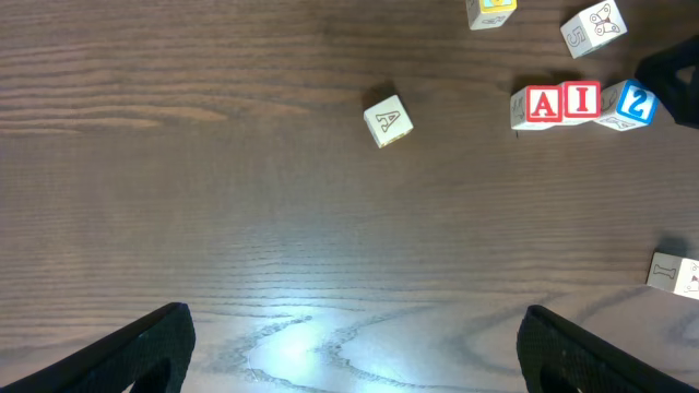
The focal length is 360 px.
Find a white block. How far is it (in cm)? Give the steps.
Location: (673, 274)
Endpoints: (672, 292), (680, 258)
Apparent size = √((680 - 672)² + (292 - 258)²) = 35 px
Physical size ≈ 2.8 cm
Distance from the camera = focal length · physical size / apparent size = 360 · 2.8 / 35 = 28.8 cm
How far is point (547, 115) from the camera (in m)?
0.282
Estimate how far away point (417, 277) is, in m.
0.314
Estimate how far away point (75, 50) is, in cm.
31.9
